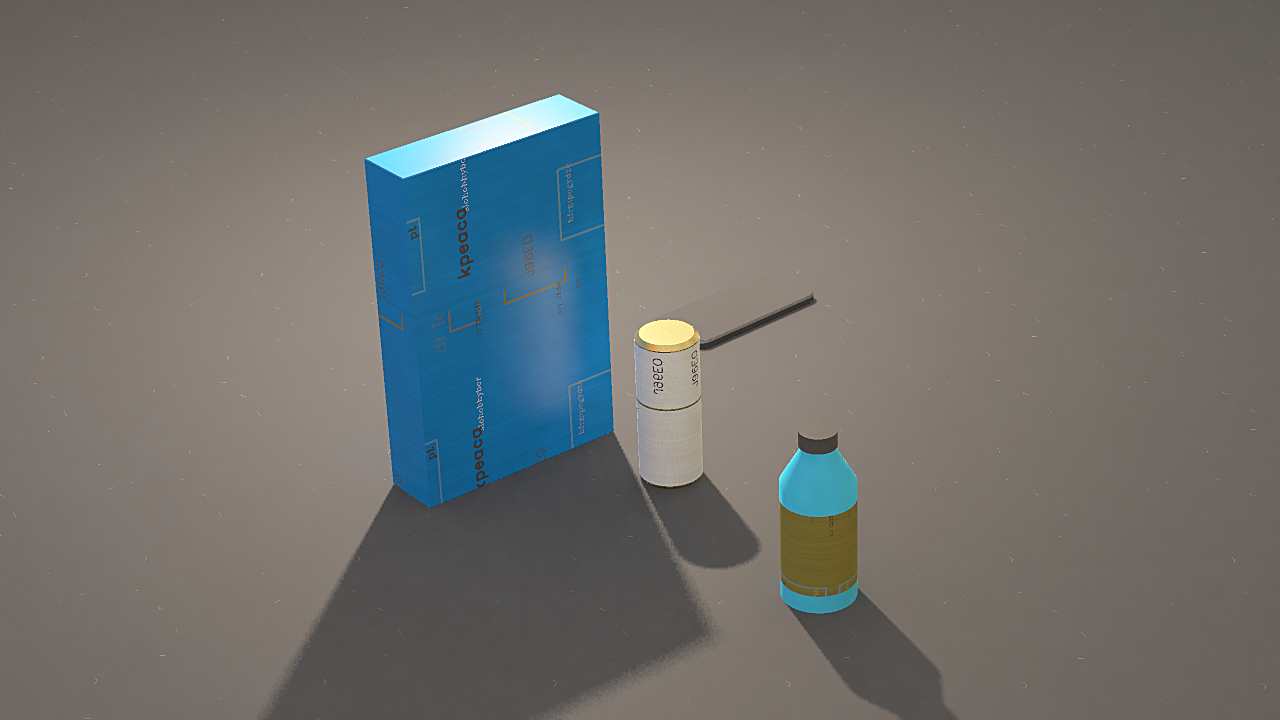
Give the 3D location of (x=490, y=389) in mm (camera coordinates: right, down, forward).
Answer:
(-122, 24, 2265)

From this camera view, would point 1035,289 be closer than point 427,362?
No

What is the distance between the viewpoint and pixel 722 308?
8.378ft

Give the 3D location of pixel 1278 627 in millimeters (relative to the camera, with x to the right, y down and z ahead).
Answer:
(478, 200, 2072)

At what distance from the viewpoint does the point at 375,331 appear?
2.556 m

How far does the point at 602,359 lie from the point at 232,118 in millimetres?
844

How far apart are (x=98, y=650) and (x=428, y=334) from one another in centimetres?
35.7

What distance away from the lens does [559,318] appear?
2.286m

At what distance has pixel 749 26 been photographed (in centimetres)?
321.0

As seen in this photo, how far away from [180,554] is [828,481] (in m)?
0.536

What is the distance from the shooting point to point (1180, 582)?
6.992 ft

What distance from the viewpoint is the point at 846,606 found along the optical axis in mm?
2117

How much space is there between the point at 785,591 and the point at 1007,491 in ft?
0.805

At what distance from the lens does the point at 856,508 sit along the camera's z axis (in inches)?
82.33

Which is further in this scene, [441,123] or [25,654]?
[441,123]

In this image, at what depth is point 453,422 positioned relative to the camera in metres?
2.252

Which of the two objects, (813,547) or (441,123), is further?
(441,123)
